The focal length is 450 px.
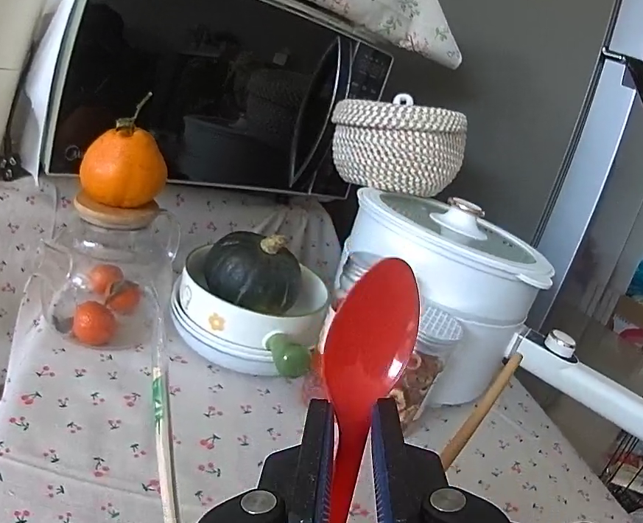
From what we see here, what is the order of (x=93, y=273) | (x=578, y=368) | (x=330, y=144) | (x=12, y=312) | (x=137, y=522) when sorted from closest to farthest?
1. (x=137, y=522)
2. (x=93, y=273)
3. (x=578, y=368)
4. (x=12, y=312)
5. (x=330, y=144)

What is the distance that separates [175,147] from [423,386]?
39.1 centimetres

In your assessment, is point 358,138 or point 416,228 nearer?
point 416,228

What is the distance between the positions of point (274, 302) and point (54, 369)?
0.710 feet

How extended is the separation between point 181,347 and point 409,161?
318 mm

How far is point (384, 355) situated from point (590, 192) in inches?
24.94

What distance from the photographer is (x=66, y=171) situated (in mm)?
433

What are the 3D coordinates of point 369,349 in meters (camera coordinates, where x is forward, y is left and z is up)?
(0.121, -0.013, -0.024)

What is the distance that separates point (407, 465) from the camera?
0.283ft

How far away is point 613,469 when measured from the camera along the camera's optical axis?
50.8 centimetres

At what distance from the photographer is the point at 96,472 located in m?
0.262

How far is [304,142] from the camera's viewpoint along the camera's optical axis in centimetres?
64.0

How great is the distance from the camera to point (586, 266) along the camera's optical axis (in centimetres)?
71.2

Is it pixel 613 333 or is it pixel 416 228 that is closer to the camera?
pixel 416 228

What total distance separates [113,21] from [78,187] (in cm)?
20.5

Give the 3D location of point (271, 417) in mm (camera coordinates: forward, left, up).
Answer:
(383, 46, -138)

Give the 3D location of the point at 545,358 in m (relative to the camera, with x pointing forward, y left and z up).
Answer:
(0.428, -0.236, -0.100)

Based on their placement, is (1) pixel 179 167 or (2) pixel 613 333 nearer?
(1) pixel 179 167

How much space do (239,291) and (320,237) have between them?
35.5 centimetres

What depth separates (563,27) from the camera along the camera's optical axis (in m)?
0.609

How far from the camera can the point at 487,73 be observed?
28.41 inches

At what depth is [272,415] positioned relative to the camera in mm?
386

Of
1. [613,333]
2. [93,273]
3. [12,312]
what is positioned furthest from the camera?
[613,333]
